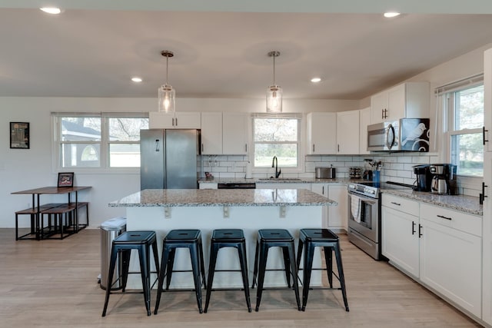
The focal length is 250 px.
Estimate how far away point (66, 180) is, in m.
4.50
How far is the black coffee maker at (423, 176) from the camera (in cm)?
289.3
